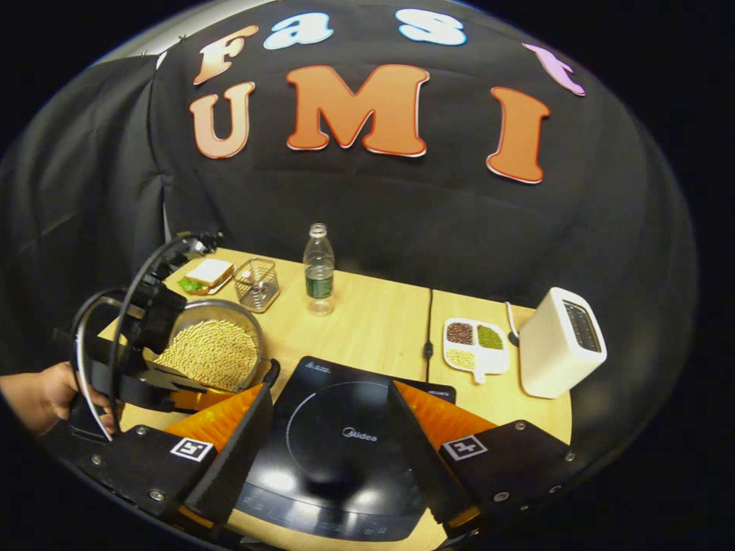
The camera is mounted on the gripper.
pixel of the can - Can not found
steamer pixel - Not found
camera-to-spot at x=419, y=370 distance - 43.3 cm
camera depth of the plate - 57.5 cm
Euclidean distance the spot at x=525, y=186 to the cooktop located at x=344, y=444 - 70.2 cm
